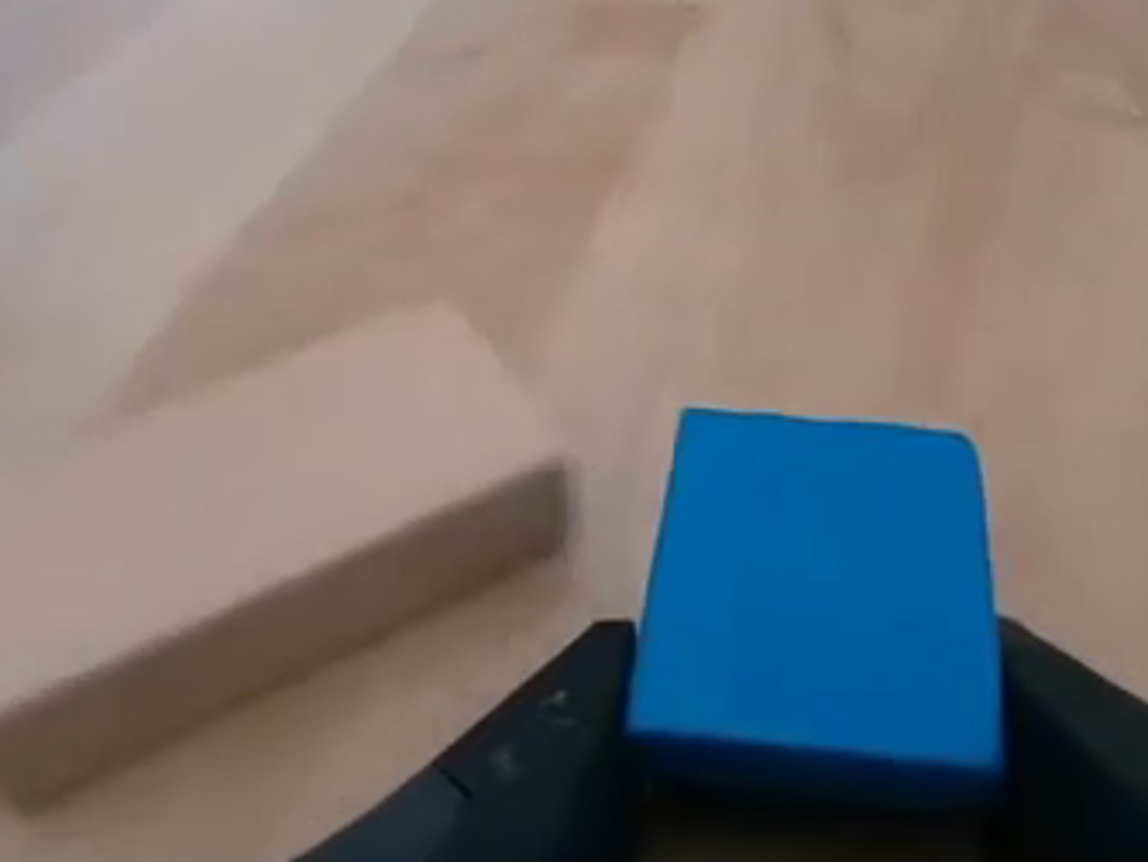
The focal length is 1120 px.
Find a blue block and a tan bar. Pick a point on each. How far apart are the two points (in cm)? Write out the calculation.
Blue block: pixel (812, 595), depth ≈ 9.1 cm
Tan bar: pixel (228, 592), depth ≈ 10.1 cm
Offset in the image plane ≈ 5.2 cm
Depth offset = 10.1 - 9.1 = 1.0 cm
Straight-line distance = sqrt(offset in the image plane^2 + depth offset^2) = sqrt(5.2^2 + 1.0^2) = 5.3 cm
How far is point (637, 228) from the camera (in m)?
0.161
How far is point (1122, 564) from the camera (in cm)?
12.3
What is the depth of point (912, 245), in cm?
16.0
